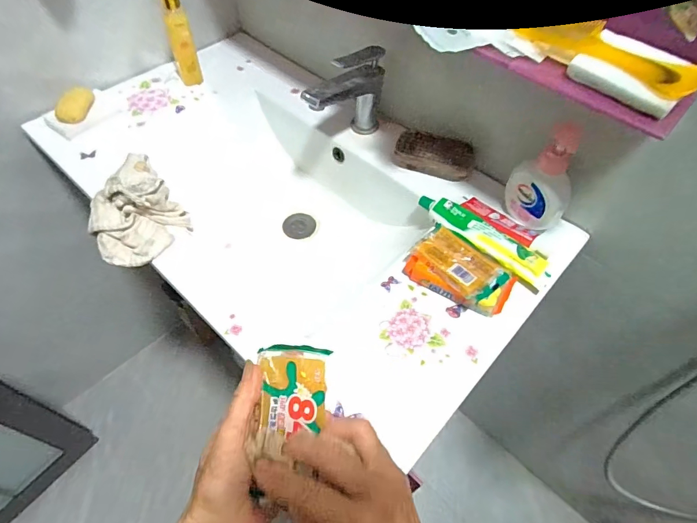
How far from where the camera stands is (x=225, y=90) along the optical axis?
791 mm

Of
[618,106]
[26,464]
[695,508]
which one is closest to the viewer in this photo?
[618,106]

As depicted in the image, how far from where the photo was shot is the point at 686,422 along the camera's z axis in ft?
2.991

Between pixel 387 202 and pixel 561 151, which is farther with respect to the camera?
pixel 387 202

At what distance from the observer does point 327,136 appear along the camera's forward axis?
28.45 inches

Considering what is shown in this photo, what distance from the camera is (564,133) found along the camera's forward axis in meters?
0.504

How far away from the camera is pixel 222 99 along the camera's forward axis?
0.783 metres

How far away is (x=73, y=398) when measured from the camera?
3.886 feet

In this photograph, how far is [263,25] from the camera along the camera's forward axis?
0.911 meters

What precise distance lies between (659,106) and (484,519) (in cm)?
105.5

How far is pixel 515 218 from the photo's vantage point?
0.604 metres

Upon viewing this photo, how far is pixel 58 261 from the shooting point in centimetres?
105.3

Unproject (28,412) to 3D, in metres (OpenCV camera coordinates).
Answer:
(-0.759, 0.360, 0.997)

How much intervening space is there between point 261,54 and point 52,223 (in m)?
0.639

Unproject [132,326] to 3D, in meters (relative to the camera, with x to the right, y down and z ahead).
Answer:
(-0.644, 0.193, 1.250)

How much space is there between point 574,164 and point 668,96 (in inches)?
5.40

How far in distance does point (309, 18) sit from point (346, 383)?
2.772ft

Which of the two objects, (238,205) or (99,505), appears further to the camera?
(99,505)

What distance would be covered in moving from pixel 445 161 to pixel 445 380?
32.8 cm

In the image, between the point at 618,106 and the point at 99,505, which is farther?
the point at 99,505

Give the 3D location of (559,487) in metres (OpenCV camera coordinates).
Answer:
(0.519, 0.555, 1.029)

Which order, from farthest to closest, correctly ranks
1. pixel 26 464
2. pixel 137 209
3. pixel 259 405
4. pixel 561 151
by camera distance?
pixel 26 464, pixel 137 209, pixel 561 151, pixel 259 405

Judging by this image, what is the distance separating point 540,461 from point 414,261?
766 millimetres
